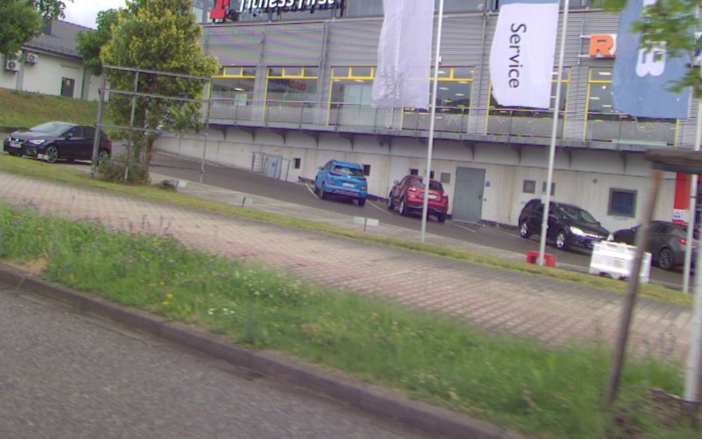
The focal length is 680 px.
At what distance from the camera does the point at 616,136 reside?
24.2 metres

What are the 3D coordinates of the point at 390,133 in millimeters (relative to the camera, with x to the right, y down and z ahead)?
(1742, -3603, 29432)

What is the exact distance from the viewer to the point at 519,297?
29.0 ft

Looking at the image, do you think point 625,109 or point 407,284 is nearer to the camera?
point 407,284

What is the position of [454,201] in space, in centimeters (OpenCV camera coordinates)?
(449, -75, 2939)

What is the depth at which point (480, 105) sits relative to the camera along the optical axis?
2869cm

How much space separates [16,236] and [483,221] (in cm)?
2282

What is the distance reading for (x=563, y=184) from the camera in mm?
26840

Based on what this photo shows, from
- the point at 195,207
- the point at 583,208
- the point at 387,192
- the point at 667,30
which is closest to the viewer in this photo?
the point at 667,30

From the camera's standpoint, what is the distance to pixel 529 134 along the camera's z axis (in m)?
26.0

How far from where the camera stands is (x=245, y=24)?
36874mm

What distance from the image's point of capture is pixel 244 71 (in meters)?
36.3

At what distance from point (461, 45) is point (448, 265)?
19995mm

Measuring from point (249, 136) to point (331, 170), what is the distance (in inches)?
384

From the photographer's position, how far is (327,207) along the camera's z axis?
24597mm

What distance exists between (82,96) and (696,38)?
187 feet

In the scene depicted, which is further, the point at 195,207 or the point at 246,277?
the point at 195,207

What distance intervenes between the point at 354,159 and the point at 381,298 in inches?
974

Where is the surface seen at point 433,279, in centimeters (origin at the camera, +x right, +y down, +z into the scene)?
(116, 79, 959)

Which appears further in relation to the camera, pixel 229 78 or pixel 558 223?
pixel 229 78

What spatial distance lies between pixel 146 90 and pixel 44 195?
5.87 meters

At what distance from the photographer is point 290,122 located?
106 feet

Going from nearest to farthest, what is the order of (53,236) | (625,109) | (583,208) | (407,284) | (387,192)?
(53,236) < (407,284) < (625,109) < (583,208) < (387,192)
